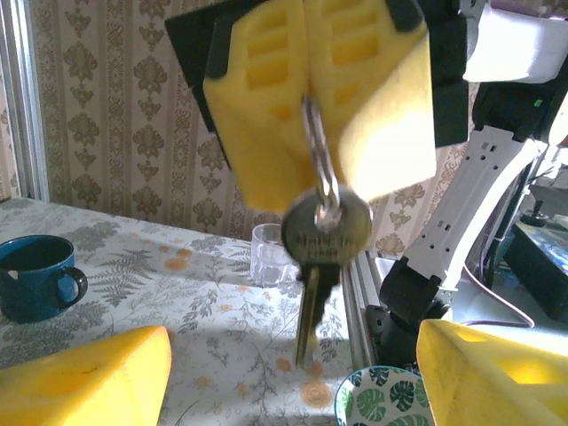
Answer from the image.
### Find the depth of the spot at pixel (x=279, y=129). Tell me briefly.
It's about 65 millimeters away.

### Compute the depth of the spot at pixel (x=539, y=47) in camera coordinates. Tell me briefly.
Roughly 319 millimeters.

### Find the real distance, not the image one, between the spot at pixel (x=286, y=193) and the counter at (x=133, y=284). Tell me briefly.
roughly 547 millimeters

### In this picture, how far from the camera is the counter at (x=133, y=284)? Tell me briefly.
The depth is 548 millimeters.

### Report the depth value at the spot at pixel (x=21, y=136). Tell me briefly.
717 millimeters from the camera.

